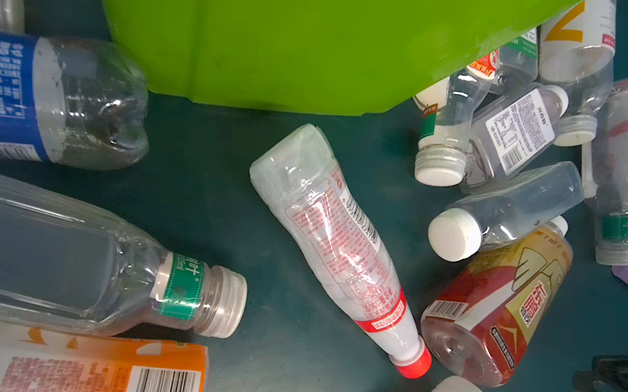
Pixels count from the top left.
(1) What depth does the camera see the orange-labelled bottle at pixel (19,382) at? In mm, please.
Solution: Around 127 mm.
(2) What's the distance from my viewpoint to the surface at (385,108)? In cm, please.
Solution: Around 28.4 cm.
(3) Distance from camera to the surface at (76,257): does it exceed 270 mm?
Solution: No.
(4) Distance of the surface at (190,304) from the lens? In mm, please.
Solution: Around 173 mm.
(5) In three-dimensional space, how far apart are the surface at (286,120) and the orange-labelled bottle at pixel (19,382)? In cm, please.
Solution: Around 21.2 cm.
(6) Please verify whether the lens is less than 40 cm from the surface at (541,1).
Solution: Yes.
